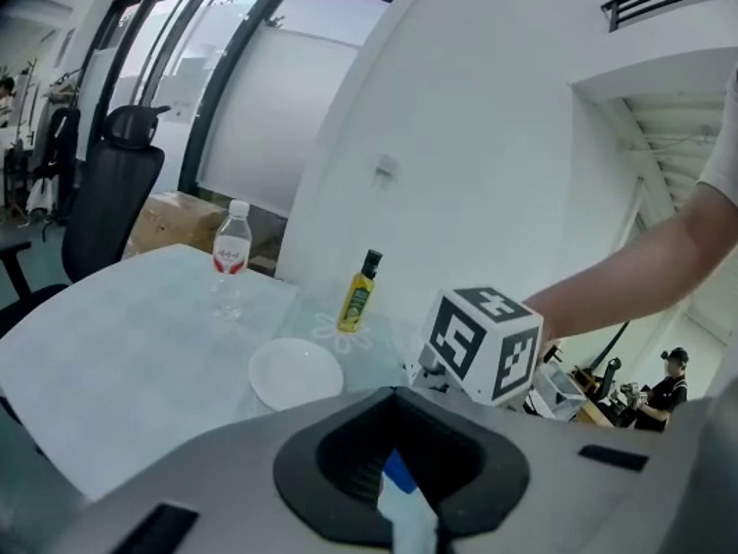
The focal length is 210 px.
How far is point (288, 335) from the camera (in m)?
0.400
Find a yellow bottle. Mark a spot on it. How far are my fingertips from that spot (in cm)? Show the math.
Where the fingertips would meet: pixel (406, 383), depth ≈ 11.0 cm
Yellow bottle: pixel (356, 299), depth ≈ 46.9 cm
Ahead = object depth − fingertip depth = 46.9 − 11.0 = 35.9 cm
Right of the fingertips ≈ -8.9 cm
Down from the fingertips ≈ -2.6 cm
Straight-line distance = √(ahead² + right² + down²) = √(35.9² + (-8.9)² + (-2.6)²) = 37.1 cm
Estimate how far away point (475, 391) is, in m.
0.141
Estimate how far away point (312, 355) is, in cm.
36.1
